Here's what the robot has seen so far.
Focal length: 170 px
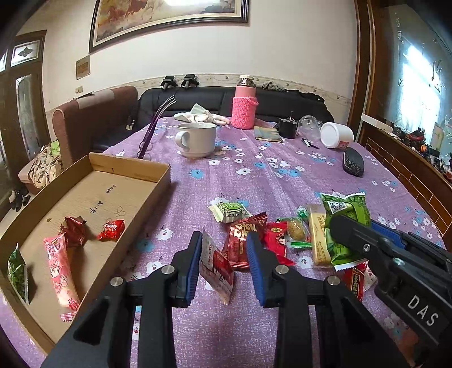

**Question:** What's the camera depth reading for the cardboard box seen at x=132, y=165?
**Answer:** 275 millimeters

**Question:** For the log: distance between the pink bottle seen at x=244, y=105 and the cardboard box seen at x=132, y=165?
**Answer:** 407 millimeters

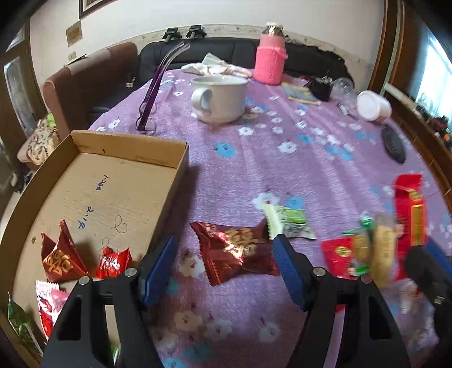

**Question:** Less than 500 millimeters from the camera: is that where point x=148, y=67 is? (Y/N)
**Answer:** N

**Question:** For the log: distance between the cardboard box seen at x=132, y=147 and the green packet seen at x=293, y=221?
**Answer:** 190 millimeters

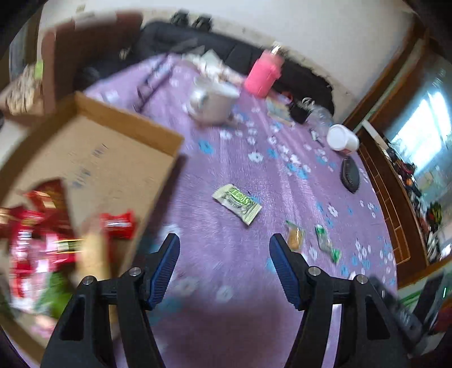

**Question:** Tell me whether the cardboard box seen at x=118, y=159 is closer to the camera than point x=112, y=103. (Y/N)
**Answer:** Y

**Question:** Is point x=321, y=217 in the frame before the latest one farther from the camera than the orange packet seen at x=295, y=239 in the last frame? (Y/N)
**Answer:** N

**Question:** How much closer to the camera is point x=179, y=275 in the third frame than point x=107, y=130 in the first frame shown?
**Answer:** 1061 millimeters

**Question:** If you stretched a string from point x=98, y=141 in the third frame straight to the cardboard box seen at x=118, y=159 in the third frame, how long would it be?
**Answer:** 48 millimeters

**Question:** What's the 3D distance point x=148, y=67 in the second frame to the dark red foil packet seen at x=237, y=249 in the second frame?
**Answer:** 1580 millimeters

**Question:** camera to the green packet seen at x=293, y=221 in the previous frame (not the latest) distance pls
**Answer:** 137 millimeters

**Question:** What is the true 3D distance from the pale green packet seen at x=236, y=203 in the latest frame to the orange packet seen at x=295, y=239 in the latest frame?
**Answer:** 94 millimeters

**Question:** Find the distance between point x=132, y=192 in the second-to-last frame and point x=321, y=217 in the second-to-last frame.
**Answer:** 202 millimeters

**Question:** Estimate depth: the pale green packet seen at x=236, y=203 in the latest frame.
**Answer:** 204 millimeters

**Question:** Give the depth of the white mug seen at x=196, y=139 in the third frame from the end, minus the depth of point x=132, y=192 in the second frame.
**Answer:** 162 millimeters

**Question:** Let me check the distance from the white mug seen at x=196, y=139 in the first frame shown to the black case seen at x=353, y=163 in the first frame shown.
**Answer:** 378 millimeters

